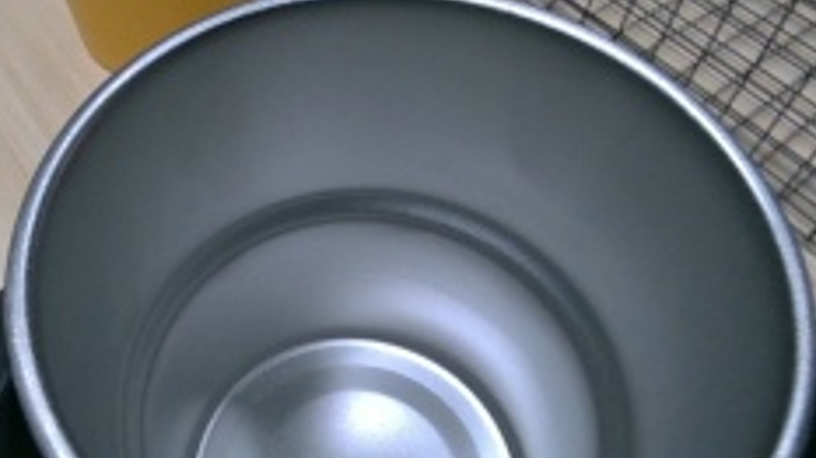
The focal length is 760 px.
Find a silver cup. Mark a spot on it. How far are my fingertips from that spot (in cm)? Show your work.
Where the fingertips would meet: at (364, 296), depth ≈ 11.2 cm
Silver cup: at (411, 323), depth ≈ 12.5 cm
Ahead = object depth − fingertip depth = 12.5 − 11.2 = 1.3 cm
Right of the fingertips ≈ 0.9 cm
Down from the fingertips ≈ 0.5 cm
Distance = √(ahead² + right² + down²) = √(1.3² + 0.9² + 0.5²) = 1.7 cm
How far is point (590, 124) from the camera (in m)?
0.089
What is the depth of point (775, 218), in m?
0.073
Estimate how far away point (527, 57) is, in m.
0.089
